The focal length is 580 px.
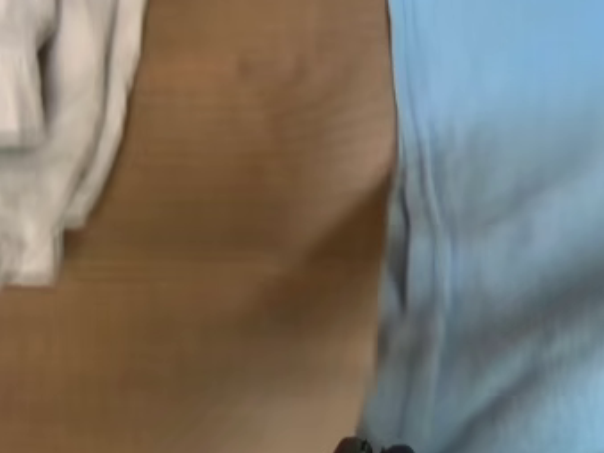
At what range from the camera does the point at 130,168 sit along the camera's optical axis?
0.378 metres

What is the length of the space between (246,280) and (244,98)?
0.371ft

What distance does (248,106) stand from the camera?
367 millimetres

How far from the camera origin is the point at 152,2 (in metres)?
0.367

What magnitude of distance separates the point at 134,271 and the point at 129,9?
157 mm

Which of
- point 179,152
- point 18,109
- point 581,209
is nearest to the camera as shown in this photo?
point 18,109

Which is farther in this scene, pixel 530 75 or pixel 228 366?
pixel 228 366

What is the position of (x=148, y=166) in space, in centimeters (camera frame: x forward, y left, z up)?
(37.7, 9.3, 3.6)

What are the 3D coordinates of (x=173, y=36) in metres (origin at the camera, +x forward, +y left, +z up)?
(0.368, 0.075, 0.113)

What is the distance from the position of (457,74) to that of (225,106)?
0.467ft

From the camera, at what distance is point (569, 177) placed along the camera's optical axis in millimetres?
336

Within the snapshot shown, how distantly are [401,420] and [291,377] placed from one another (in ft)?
0.255

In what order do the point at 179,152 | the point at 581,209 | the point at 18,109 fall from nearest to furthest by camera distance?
the point at 18,109
the point at 581,209
the point at 179,152

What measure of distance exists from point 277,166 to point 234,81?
2.25 inches

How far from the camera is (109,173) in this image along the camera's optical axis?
0.380 metres

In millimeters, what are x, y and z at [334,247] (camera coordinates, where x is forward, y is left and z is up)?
(369, -21, -13)

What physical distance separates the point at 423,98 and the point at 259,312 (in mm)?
170

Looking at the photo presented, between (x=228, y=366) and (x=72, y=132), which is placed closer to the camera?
(x=72, y=132)

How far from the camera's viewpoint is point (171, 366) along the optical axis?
0.388 metres

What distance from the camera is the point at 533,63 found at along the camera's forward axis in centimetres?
33.7

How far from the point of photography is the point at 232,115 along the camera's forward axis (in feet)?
1.208

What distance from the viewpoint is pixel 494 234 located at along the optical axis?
0.346 m

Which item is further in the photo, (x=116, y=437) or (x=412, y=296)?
(x=116, y=437)
